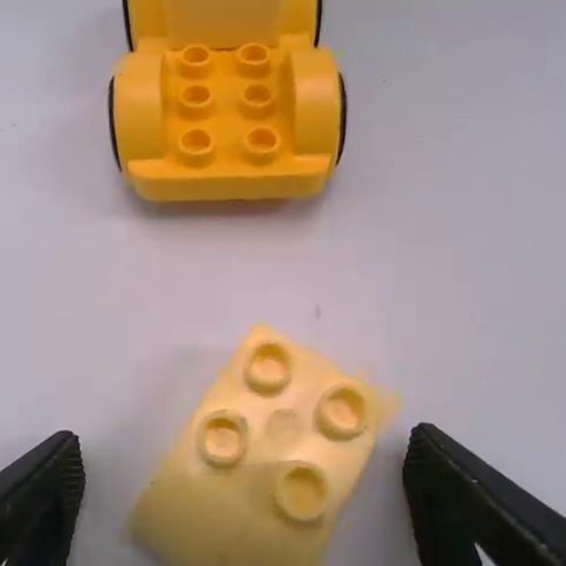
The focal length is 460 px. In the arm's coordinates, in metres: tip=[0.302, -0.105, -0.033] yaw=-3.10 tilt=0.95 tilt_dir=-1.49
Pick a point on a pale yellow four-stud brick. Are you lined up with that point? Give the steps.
Pale yellow four-stud brick: pixel (278, 430)
Going straight down, the gripper lands at: (237, 454)
Error right in the picture ≈ 0.008 m
Error up in the picture ≈ 0.003 m
Picture right, in the arm's axes = (cos(yaw), sin(yaw)) = (cos(-3.10), sin(-3.10)) = (-0.999, -0.042)
Picture up, in the arm's axes = (-sin(yaw), cos(yaw)) = (0.042, -0.999)
Move = error right × picture right + error up × picture up = 0.008 × (-0.999, -0.042) + 0.003 × (0.042, -0.999) = (-0.008, -0.003) m
New position = tip + move = (0.302, -0.105) + (-0.008, -0.003) = (0.294, -0.108) m
Distance to move = √((-0.008)² + (-0.003)²) = 0.009 m
Lined up (within 0.02 m)? 0.009 < 0.02, so yes
